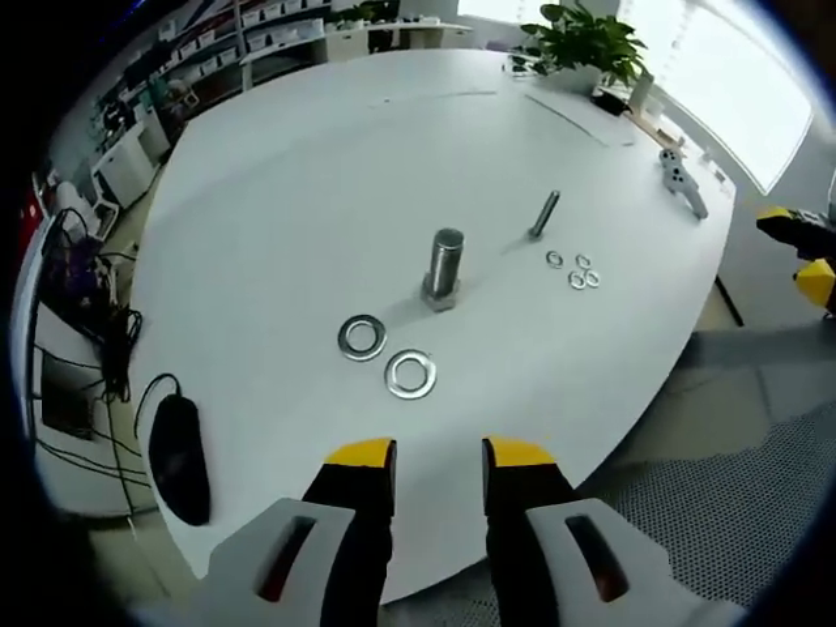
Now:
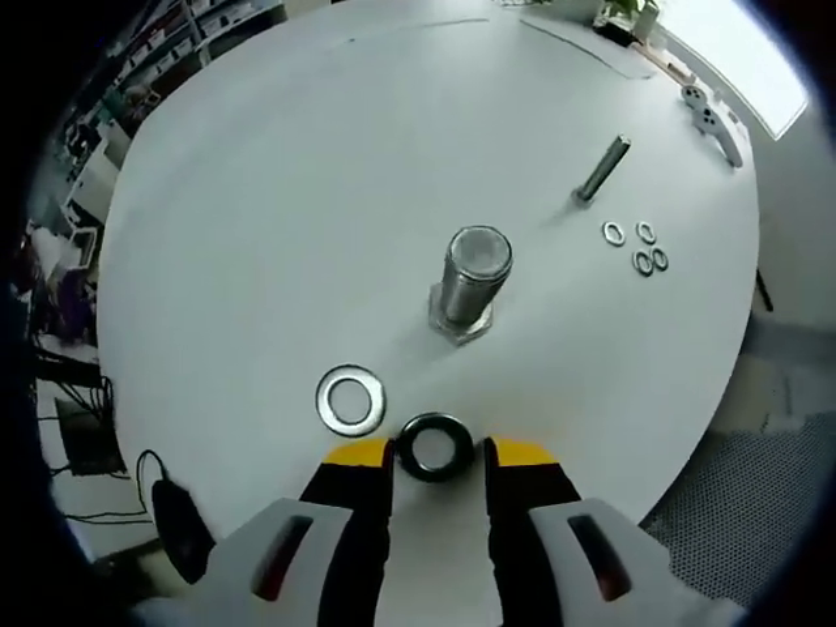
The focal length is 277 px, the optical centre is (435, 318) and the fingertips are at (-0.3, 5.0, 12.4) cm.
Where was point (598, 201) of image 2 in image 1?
[547, 237]
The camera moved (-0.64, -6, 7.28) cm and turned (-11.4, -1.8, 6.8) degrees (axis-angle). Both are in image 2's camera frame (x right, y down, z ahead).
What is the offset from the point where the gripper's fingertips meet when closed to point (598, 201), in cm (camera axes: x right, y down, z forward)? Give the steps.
Match in image 1: (547, 237)
Lens distortion: too large to triangulate
Depth ≈ 15.6 cm
Right of the camera ≈ 11.4 cm
Down from the camera ≈ -8.1 cm
Offset = (right, down, depth) - fingertips = (11.4, -8.1, 15.6) - (-0.3, 5.0, 12.4) = (11.7, -13.1, 3.2) cm
Between the fingers? no
